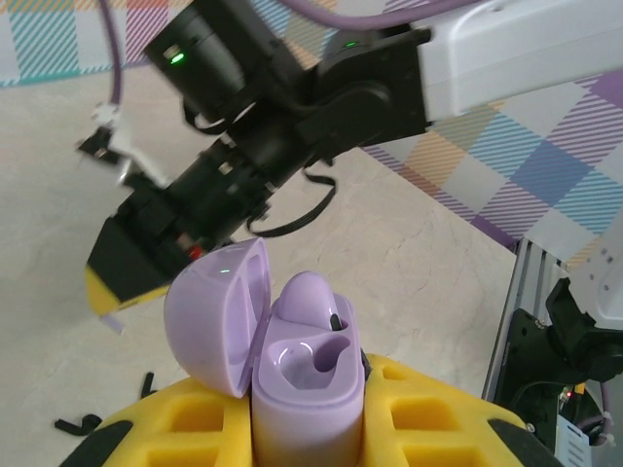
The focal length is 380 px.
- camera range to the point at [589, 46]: 20.3 centimeters
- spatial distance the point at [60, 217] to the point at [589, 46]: 46.2 centimeters
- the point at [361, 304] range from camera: 46.2 centimeters
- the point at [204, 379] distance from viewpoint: 6.5 centimeters
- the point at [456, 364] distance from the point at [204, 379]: 44.9 centimeters
